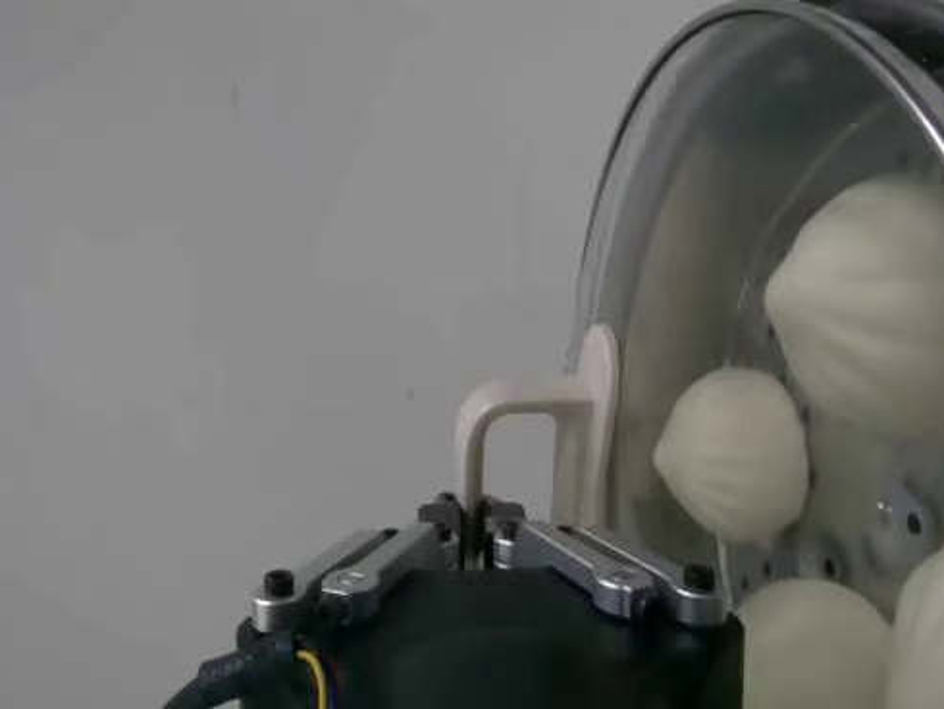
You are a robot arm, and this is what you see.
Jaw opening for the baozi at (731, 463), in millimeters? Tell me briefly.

The span of the baozi at (731, 463) from edge to edge is 63 mm.

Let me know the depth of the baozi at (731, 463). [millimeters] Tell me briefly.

Looking through the camera, the baozi at (731, 463) is about 263 mm away.

